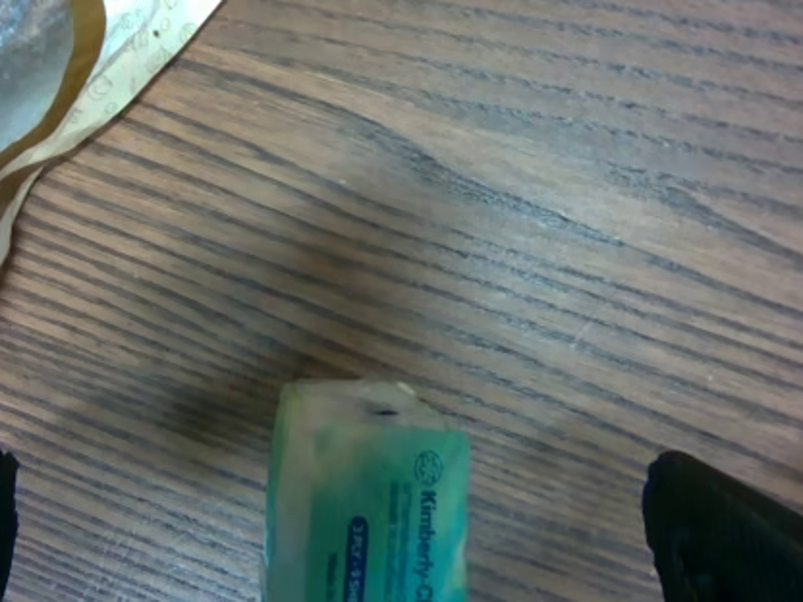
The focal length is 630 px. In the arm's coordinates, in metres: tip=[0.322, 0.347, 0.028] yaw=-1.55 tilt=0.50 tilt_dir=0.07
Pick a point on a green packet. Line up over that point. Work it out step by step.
Green packet: pixel (365, 498)
Where the gripper would land: (344, 481)
Offset right in the image ≈ 0.003 m
Offset up in the image ≈ 0.003 m
Image right, in the arm's axes = (cos(yaw), sin(yaw)) = (cos(-1.55), sin(-1.55)) = (0.021, -1.000)
Image up, in the arm's axes = (-sin(yaw), cos(yaw)) = (1.000, 0.021)
Move = offset right × image right + offset up × image up = 0.003 × (0.021, -1.000) + 0.003 × (1.000, 0.021) = (0.003, -0.003) m
Target = tip + move = (0.322, 0.347) + (0.003, -0.003) = (0.325, 0.344) m
Distance to move = √(0.003² + (-0.003)²) = 0.004 m
Already lined up (within 0.02 m)? 0.004 < 0.02, so yes
